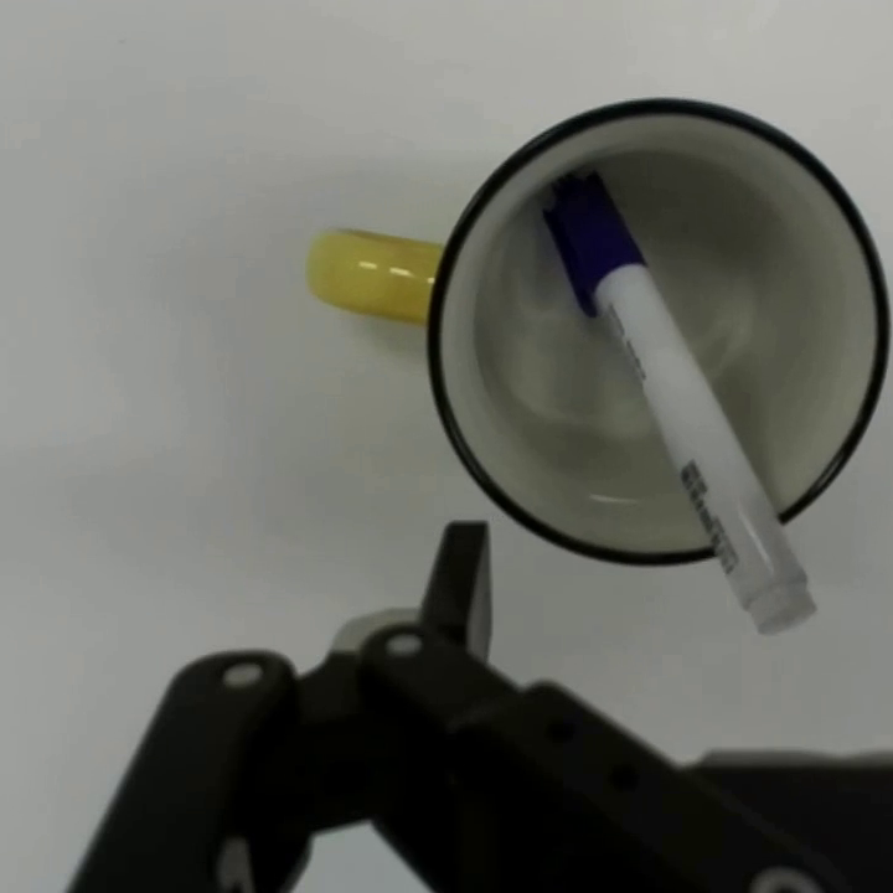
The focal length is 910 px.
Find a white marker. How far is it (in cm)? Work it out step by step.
Position in the image: (693, 422)
Endpoints: (653, 417), (710, 387)
Size in pixels = √((710 - 653)² + (417 - 387)²) = 64 px
Actual size ≈ 1.4 cm
Depth = focal length × actual size / size in pixels = 910 × 1.4 / 64 = 19.9 cm
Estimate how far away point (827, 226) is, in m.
0.187
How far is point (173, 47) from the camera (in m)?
0.241
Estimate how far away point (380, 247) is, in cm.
19.8
